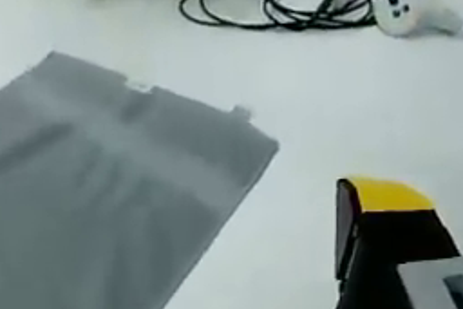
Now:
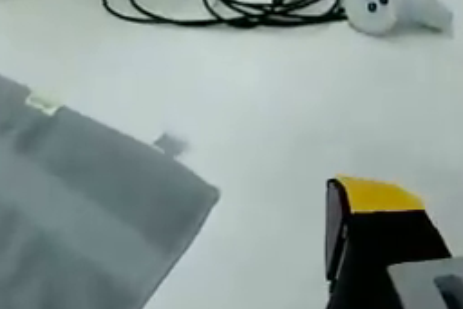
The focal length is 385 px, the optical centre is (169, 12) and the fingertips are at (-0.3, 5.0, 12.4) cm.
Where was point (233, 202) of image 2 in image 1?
[289, 151]
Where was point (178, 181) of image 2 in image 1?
[248, 137]
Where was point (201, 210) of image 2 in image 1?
[266, 156]
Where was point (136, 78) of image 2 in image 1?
[212, 67]
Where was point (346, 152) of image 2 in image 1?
[373, 130]
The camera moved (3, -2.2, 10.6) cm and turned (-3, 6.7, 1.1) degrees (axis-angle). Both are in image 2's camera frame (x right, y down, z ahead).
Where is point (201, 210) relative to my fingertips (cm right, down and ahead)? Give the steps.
Same point in image 1: (266, 156)
Lens distortion: too large to triangulate
Depth ≈ 23.7 cm
Right of the camera ≈ 2.2 cm
Down from the camera ≈ 13.5 cm
Offset = (right, down, depth) - fingertips = (2.2, 13.5, 23.7) - (-0.3, 5.0, 12.4) = (2.5, 8.5, 11.3) cm
If I closed now, would that point be between the fingertips? no
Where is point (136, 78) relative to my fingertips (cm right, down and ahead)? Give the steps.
Same point in image 1: (212, 67)
Lens distortion: small
Corrected for the turn = (212, 67) rotated by (3, -6.7, -1.1) degrees = (168, 46)
Disparity in x = 168 - 136 = 32 px
Pixels from centre = 168 - 169 = -1 px
Depth = (focal length × move right - pixels from centre × move ahead) / disparity = (385 × 3 - (-1) × 10.6) / 32 = (1155 - (-10.6)) / 32 = 1165.6 / 32 = 36.4 cm
Right of the camera = (x - centre x) × depth / focal length = (136 - 169) × 36.4 / 385 = -3.1 cm
Down from the camera = (y - centre y) × depth / focal length = (78 - 12) × 36.4 / 385 = 6.2 cm
Offset = (right, down, depth) - fingertips = (-3.1, 6.2, 36.4) - (-0.3, 5.0, 12.4) = (-2.8, 1.2, 24.0) cm
If I closed now, would that point be between the fingertips? no
